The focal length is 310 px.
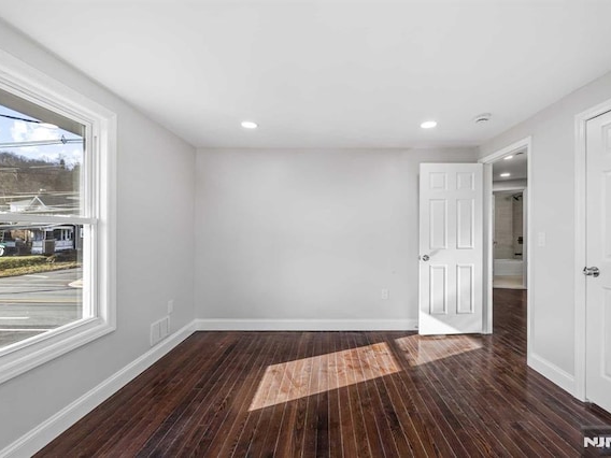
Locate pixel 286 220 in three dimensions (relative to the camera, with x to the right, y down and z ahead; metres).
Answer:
(-0.25, -0.11, 4.14)

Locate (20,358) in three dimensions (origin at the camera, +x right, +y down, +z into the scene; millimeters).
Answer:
(-1604, 731, 1752)

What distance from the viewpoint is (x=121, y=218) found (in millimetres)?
2600

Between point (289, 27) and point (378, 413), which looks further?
point (378, 413)

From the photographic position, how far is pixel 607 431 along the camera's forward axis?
6.52ft

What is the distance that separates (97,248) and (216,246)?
5.84 feet

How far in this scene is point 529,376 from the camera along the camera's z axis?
2.75m

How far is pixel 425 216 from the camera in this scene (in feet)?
12.9

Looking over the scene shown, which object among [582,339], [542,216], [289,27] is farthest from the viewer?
[542,216]

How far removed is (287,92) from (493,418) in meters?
2.78

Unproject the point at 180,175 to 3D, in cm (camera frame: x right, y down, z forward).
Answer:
(-148, -63, 368)

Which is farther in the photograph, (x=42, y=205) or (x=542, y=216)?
(x=542, y=216)

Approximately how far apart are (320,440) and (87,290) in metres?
1.99

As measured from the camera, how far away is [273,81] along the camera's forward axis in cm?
226

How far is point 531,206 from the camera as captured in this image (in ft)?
9.80

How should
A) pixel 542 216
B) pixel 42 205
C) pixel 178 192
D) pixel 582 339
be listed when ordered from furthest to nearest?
1. pixel 178 192
2. pixel 542 216
3. pixel 582 339
4. pixel 42 205

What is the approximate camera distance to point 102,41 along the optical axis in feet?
5.93

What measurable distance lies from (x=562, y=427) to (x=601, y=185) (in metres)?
1.68

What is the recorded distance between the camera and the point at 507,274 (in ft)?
27.2

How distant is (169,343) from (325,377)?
1.79m

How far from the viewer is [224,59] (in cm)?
198

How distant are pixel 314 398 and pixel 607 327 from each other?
2145 mm
